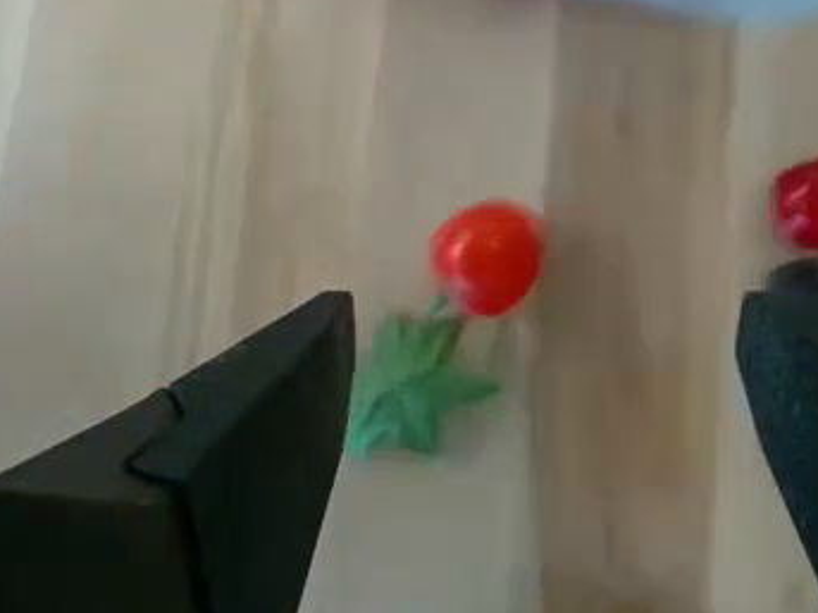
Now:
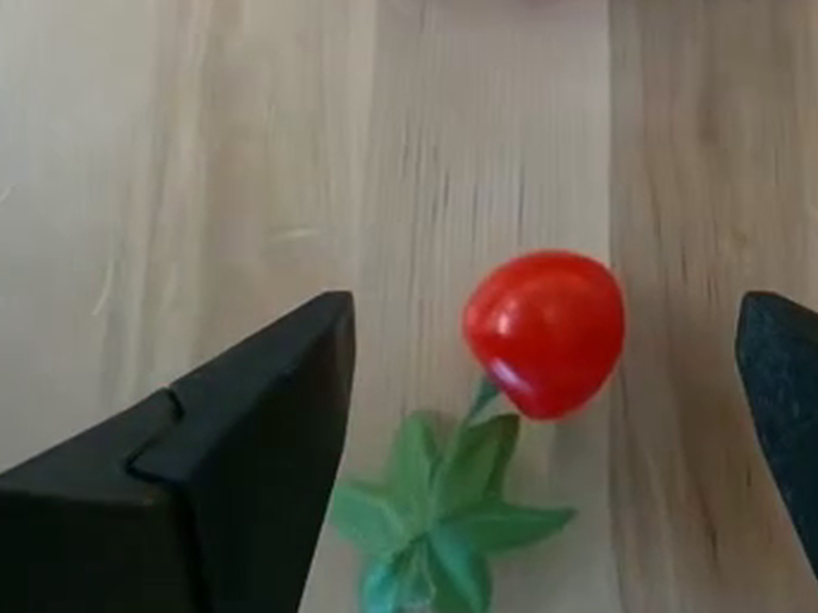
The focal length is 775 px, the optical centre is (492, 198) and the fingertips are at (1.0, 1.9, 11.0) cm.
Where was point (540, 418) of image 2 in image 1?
[480, 317]
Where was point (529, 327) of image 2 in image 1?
[476, 256]
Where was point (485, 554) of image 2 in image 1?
[436, 407]
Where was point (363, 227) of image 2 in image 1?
[365, 179]
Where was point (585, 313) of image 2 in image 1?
[516, 244]
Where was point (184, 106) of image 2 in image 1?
[235, 88]
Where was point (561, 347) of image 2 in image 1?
[499, 270]
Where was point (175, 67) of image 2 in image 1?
[228, 58]
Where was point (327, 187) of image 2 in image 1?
[340, 148]
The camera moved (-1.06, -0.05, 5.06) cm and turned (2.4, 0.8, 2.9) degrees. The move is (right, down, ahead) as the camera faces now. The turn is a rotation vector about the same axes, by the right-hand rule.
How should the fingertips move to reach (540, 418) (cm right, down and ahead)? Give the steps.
Match in image 1: (480, 317)
Lens distortion: small
Corrected for the turn = (480, 317) rotated by (-2.4, -0.8, -2.9) degrees = (476, 351)
Disparity in y = 351 - 418 = -67 px
Pixels from centre = 351 - 198 = 153 px
Depth = (focal length × move down - pixels from centre × move ahead) / disparity = (775 × (-0.05) - 153 × 5.06) / (-67) = (-38.75 - 774.18) / (-67) = -812.93 / (-67) = 12.1 cm
Right of the camera = (x - centre x) × depth / focal length = (540 - 492) × 12.1 / 775 = 0.7 cm
Down from the camera = (y - centre y) × depth / focal length = (418 - 198) × 12.1 / 775 = 3.4 cm
From the fingertips = (right, down, depth) - fingertips = (0.7, 3.4, 12.1) - (1.0, 1.9, 11.0) = (-0.3, 1.5, 1.1) cm
Between the fingers? no
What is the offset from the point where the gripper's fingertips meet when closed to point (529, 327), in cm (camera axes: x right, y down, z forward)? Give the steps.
Match in image 1: (476, 256)
Lens distortion: small
Corrected for the turn = (476, 256) rotated by (-2.4, -0.8, -2.9) degrees = (469, 290)
Disparity in x = 469 - 529 = -60 px
Pixels from centre = 469 - 492 = -23 px
Depth = (focal length × move right - pixels from centre × move ahead) / disparity = (775 × (-1.06) - (-23) × 5.06) / (-60) = (-821.5 - (-116.38)) / (-60) = -705.12 / (-60) = 11.8 cm
Right of the camera = (x - centre x) × depth / focal length = (529 - 492) × 11.8 / 775 = 0.6 cm
Down from the camera = (y - centre y) × depth / focal length = (327 - 198) × 11.8 / 775 = 2.0 cm
From the fingertips = (right, down, depth) - fingertips = (0.6, 2.0, 11.8) - (1.0, 1.9, 11.0) = (-0.4, 0.1, 0.8) cm
Between the fingers? maybe
